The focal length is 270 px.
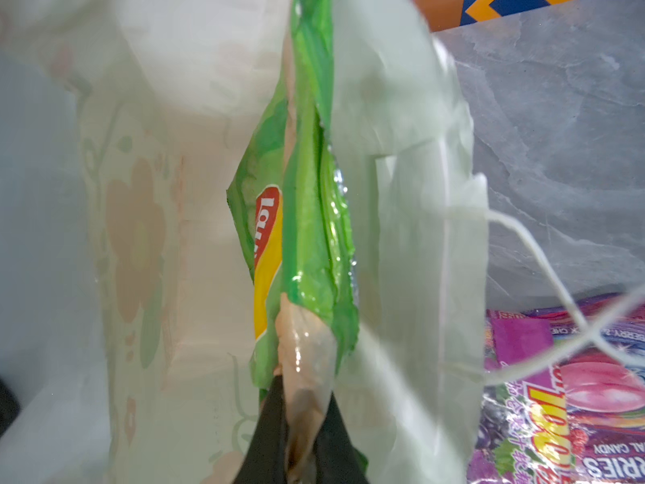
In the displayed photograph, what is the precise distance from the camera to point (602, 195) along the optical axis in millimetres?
290

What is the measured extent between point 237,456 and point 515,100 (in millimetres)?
469

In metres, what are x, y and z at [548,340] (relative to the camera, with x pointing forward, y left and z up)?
(0.208, -0.158, -0.064)

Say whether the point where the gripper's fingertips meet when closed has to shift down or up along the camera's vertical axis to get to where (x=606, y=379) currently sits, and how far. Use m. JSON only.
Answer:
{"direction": "down", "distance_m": 0.049}

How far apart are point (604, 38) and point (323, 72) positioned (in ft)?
1.51

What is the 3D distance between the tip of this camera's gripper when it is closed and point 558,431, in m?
0.20

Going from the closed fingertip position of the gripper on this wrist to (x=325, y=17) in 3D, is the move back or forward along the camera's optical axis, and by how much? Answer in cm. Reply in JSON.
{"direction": "back", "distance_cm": 3.4}

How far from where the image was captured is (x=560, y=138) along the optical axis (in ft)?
1.04

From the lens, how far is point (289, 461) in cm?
6.8

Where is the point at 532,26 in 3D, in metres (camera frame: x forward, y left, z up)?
(0.363, -0.266, 0.257)

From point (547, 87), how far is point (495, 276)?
0.22 m

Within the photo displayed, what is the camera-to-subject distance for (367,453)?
12.5 centimetres

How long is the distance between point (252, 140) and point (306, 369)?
0.07 metres

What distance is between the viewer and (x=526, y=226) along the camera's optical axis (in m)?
0.30

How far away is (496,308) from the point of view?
28.8cm

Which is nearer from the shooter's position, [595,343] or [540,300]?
[595,343]

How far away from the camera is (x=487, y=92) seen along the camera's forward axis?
1.162ft

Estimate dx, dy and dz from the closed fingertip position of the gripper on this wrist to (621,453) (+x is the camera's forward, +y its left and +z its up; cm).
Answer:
(12.0, -21.9, -9.1)

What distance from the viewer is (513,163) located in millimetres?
322

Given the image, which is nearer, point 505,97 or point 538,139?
point 538,139

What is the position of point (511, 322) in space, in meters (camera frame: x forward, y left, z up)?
(0.219, -0.141, -0.056)

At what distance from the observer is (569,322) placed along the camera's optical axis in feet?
0.83

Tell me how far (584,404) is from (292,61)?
30.5 centimetres

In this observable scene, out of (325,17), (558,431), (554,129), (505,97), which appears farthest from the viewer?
(505,97)

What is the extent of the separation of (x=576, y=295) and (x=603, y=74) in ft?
0.77

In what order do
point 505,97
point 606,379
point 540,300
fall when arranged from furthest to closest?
1. point 505,97
2. point 540,300
3. point 606,379
